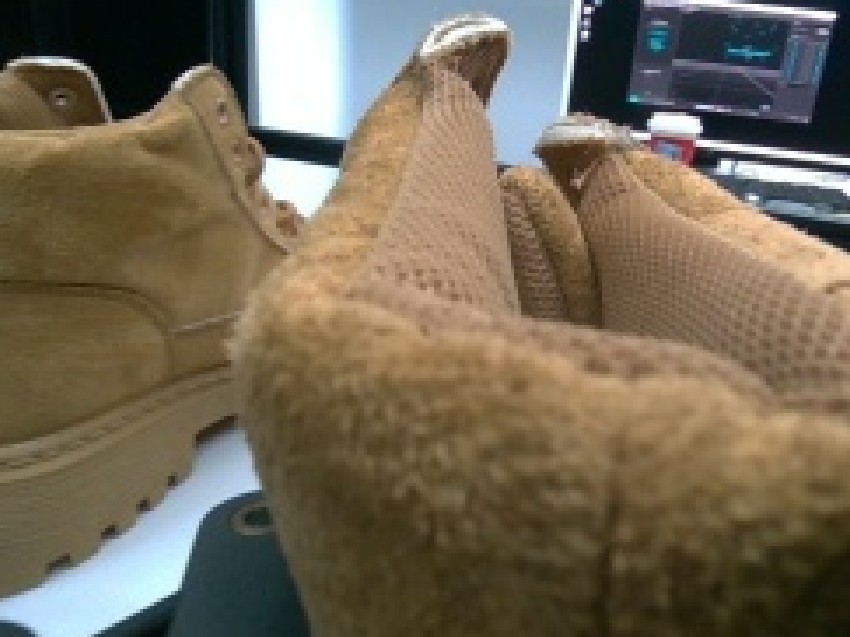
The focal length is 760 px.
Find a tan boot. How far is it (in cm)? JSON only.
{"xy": [64, 236], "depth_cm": 21.2}
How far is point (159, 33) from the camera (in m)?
1.289
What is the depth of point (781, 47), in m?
1.462
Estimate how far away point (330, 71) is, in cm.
165.5
